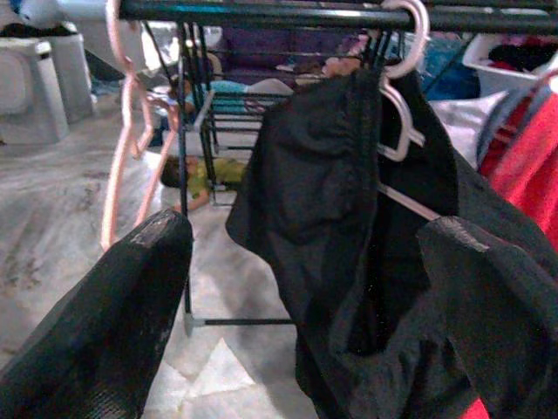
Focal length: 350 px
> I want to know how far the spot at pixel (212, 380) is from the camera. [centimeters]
78.5
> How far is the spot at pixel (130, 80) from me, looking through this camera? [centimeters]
28.3
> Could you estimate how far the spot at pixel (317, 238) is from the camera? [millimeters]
389
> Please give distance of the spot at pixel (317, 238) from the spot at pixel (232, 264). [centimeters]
73.2
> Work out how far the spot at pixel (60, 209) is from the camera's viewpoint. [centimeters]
125.5
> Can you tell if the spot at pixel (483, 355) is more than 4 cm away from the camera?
yep
